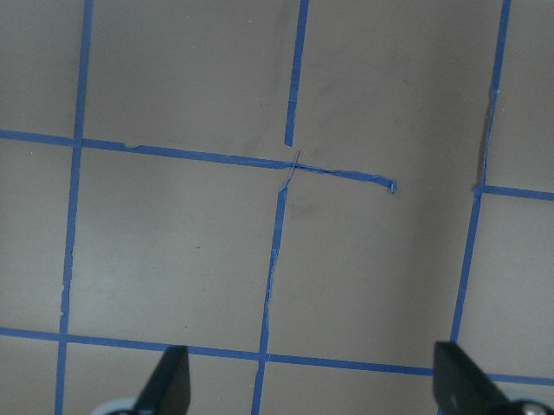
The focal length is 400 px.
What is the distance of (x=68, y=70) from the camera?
0.46 meters

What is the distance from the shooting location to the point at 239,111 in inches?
18.33

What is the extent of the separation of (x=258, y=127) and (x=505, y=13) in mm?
317

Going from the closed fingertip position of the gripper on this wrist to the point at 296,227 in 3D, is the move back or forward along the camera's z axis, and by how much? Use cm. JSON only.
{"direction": "forward", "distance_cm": 32.0}

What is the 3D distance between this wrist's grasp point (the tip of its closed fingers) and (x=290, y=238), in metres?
0.32

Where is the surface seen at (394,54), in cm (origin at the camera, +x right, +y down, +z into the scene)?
(13.4, -18.0, 46.5)

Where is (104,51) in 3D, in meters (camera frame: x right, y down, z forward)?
(-0.197, -0.179, 0.454)

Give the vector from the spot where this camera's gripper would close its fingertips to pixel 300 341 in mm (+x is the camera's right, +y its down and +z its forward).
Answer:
(16, 105, 334)

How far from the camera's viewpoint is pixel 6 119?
18.01 inches

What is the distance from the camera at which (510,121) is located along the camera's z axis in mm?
477

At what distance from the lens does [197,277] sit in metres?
0.48

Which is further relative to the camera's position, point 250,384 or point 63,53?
point 250,384

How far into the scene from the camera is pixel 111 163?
46.6 cm

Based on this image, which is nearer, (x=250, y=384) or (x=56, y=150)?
(x=56, y=150)

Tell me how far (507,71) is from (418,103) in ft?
0.37

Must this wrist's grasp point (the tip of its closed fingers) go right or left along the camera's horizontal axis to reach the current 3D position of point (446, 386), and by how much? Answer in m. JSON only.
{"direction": "right", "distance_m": 0.044}

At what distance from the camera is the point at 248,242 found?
1.576ft

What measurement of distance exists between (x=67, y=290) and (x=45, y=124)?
0.20 m

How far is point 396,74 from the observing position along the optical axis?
0.47m

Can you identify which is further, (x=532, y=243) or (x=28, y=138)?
(x=532, y=243)

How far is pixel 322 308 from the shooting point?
0.49 metres

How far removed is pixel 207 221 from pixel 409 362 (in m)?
0.31

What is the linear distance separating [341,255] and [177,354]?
0.36 m

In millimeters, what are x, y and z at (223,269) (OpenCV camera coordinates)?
(-65, 72, 483)

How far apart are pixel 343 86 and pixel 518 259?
0.30 meters
